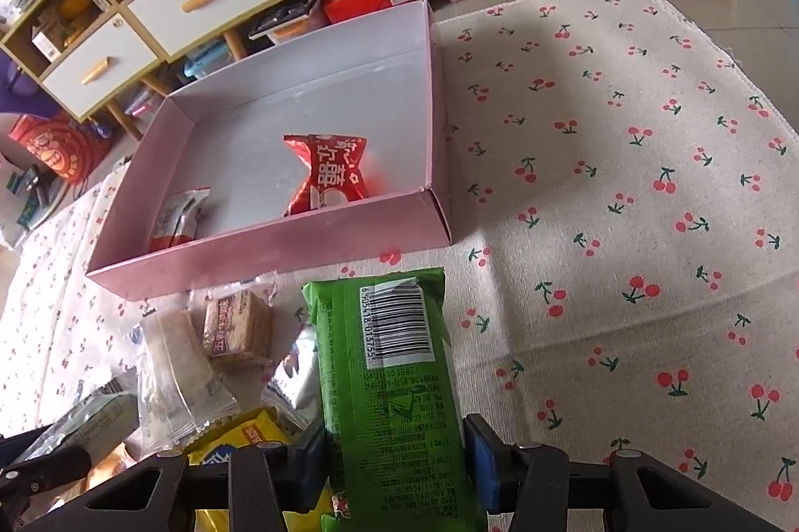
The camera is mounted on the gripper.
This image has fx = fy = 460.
Which vertical line of a 3x3 composition grid lies closer to the cherry-print cloth at (664, 283): right or left? Answer: Right.
Assuming x increases rightward, does the cherry-print cloth at (664, 283) have a larger x-coordinate than the image's centre pixel? Answer: Yes.
